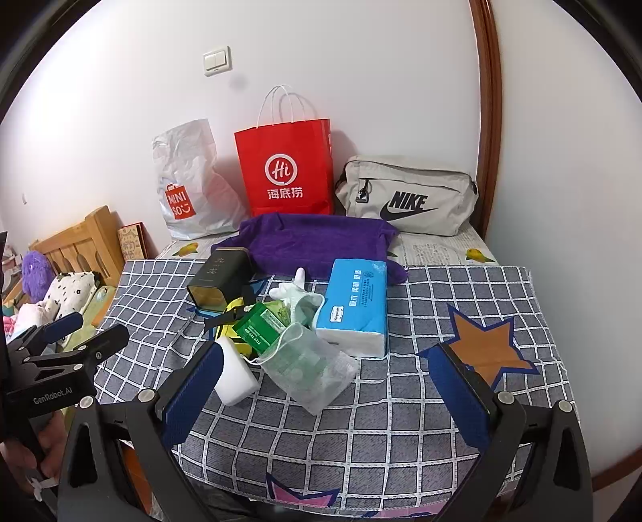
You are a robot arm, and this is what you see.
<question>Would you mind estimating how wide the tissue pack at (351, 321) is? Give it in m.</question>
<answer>Probably around 0.084 m.</answer>
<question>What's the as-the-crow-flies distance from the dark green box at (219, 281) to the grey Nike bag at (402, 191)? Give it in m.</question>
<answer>About 0.452 m.</answer>
